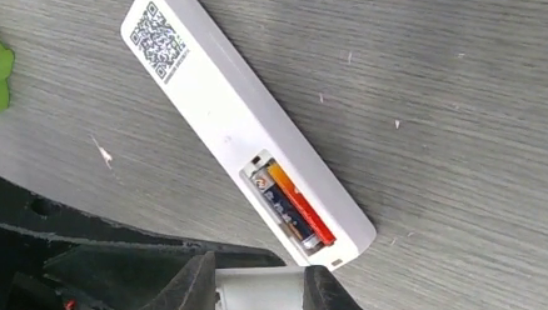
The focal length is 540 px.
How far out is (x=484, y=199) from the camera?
0.681 ft

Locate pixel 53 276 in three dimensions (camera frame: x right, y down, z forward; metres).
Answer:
(-0.073, 0.041, 0.176)

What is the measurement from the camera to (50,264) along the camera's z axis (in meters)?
0.172

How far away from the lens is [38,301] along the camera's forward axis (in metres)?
0.184

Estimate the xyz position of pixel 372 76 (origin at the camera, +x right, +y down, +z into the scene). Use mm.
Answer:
(38, -30, 216)

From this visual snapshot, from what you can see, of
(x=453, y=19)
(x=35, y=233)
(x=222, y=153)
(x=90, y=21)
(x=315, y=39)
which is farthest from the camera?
(x=90, y=21)

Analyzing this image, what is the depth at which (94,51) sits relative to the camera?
0.308 meters

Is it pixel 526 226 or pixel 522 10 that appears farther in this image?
pixel 526 226

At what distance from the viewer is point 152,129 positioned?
304mm

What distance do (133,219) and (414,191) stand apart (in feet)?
0.651

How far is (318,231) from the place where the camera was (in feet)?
0.777

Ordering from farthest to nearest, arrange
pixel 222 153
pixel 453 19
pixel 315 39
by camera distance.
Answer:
pixel 222 153 → pixel 315 39 → pixel 453 19

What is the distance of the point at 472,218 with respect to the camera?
0.699ft

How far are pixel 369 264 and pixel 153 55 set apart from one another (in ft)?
0.456

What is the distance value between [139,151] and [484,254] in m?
0.199

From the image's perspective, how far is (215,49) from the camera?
23.8 cm

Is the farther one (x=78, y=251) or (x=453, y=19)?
(x=453, y=19)

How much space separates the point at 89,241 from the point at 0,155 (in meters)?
0.300

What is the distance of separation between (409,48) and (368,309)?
0.427ft

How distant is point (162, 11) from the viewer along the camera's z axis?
0.780 ft

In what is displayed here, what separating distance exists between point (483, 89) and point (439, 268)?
81 millimetres

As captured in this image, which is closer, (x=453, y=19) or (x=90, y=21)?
(x=453, y=19)

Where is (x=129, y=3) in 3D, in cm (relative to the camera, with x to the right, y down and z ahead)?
(-7.2, -7.5, 27.7)
